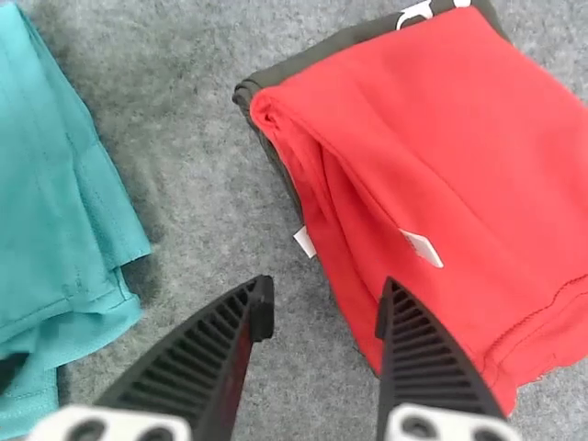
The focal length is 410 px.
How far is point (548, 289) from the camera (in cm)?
18.1
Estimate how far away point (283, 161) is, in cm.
18.1
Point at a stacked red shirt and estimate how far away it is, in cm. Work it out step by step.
Pixel: (442, 138)
Edges: (370, 21), (542, 375)
Size in pixels = sqrt((542 - 370)^2 + (375 - 21)^2) = 394 px
True size ≈ 19.1 cm
Depth = focal length * true size / size in pixels = 410 * 19.1 / 394 = 19.9 cm
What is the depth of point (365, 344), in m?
0.182
